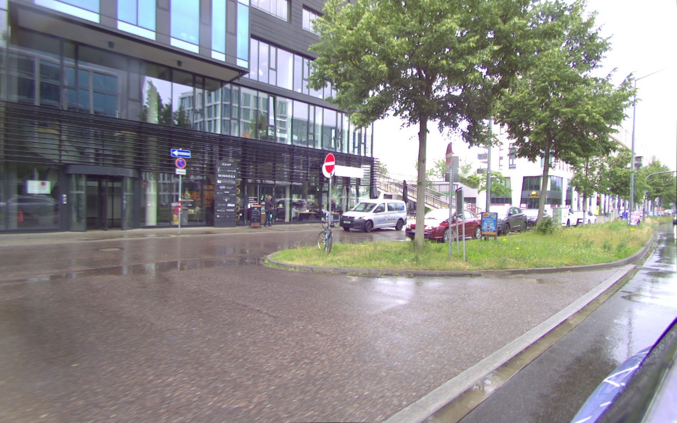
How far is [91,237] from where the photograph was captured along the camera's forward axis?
13318 mm

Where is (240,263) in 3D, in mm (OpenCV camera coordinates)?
(-2387, 1375, 8954)

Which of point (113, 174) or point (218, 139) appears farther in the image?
point (218, 139)

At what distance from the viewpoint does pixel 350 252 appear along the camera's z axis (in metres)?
10.7

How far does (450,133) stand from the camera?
11.3 metres

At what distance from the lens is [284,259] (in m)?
9.10

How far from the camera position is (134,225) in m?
16.9

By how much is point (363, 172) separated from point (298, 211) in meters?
5.75

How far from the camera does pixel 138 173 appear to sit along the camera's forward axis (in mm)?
16762

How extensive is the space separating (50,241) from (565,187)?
2853 inches

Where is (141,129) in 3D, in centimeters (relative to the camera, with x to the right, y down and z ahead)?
(-933, -365, 1694)

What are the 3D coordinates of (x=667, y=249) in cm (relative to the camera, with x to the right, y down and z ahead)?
(4406, 537, 4620)

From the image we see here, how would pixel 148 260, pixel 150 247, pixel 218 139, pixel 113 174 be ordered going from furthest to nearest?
pixel 218 139, pixel 113 174, pixel 150 247, pixel 148 260

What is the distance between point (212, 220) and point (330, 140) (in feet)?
50.8

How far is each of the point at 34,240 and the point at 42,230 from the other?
10.0ft

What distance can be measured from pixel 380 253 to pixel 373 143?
19782 mm

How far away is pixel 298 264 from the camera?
834cm

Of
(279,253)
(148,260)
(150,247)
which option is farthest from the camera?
(150,247)

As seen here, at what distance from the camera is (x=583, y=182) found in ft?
73.4

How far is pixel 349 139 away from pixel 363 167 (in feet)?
7.57

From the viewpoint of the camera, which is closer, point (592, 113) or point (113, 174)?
point (592, 113)

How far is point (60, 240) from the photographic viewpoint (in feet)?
39.7

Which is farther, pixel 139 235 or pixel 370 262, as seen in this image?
pixel 139 235
